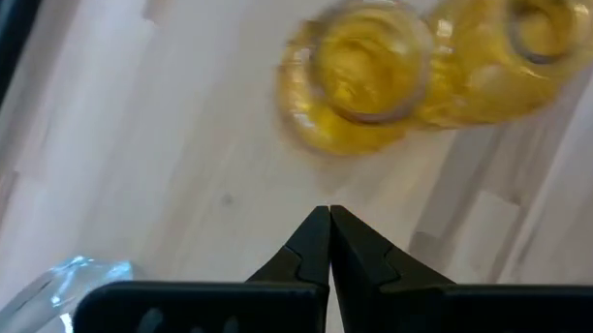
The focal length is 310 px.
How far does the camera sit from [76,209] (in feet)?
0.785

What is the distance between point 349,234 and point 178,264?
155 mm

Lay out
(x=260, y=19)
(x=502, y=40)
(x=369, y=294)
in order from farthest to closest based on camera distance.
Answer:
(x=260, y=19) > (x=502, y=40) > (x=369, y=294)

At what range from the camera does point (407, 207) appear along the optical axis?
0.199 m

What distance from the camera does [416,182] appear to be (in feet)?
0.650

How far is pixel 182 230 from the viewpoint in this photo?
200mm

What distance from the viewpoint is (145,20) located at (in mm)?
234

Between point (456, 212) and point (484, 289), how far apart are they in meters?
0.236

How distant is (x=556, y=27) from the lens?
10.2cm

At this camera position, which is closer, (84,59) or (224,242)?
(224,242)

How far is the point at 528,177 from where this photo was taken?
0.798 feet

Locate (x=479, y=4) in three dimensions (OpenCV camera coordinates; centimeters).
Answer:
(6.7, -5.9, 11.2)

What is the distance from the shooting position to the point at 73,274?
189mm

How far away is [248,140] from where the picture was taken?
19.7 cm

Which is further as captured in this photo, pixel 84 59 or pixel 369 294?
pixel 84 59

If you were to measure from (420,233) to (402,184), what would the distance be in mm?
69

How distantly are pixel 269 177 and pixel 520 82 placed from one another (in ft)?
0.448

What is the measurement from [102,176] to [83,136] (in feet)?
0.107

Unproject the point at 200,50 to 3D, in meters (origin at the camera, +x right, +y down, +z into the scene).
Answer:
(-0.060, -0.072, 0.195)

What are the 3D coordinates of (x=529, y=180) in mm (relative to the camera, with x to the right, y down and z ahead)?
(186, 11, 243)

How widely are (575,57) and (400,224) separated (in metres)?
0.125

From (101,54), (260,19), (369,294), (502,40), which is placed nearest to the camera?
(369,294)
